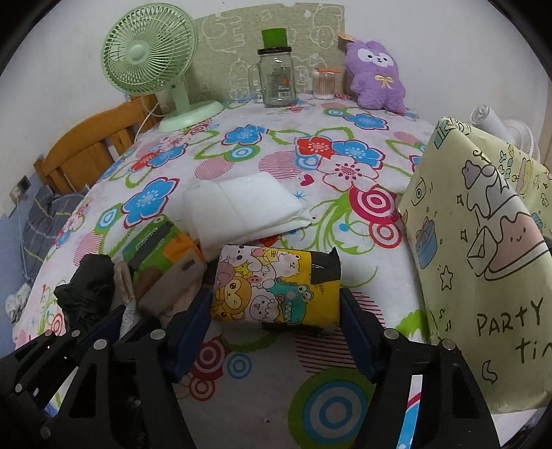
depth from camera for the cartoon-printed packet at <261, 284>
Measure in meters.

0.112 meters

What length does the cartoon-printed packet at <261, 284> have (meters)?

0.069 meters

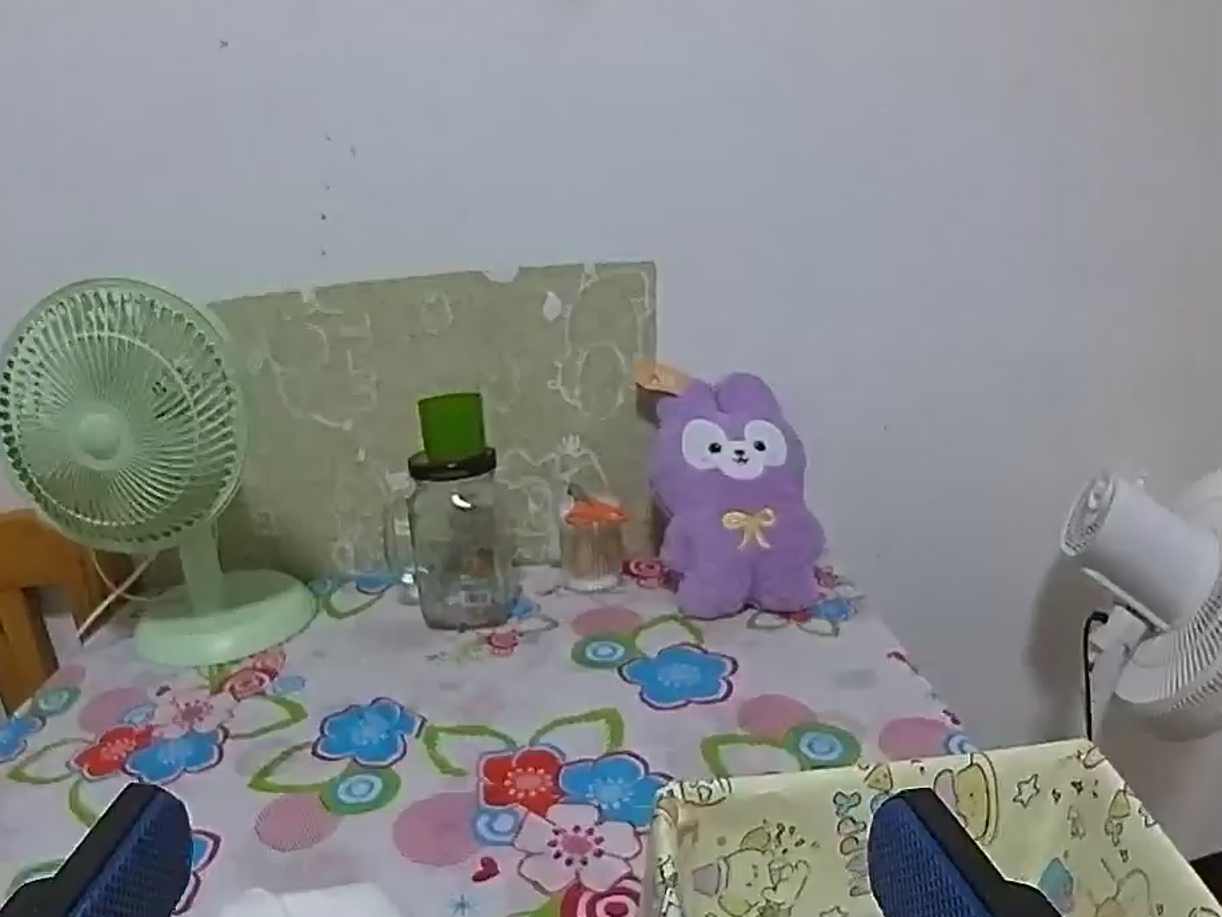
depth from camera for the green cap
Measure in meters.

0.627 meters

